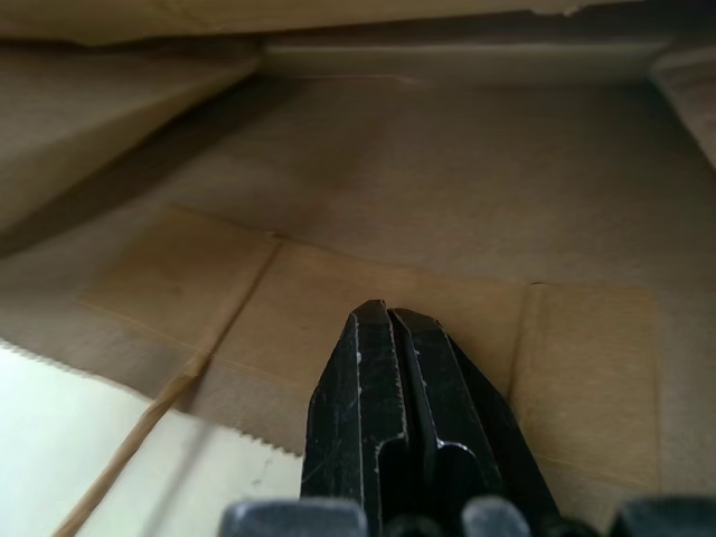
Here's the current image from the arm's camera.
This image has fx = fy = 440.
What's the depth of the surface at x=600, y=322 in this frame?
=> 94 millimeters
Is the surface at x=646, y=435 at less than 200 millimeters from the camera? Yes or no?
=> Yes
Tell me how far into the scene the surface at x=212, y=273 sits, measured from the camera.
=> 123 millimeters
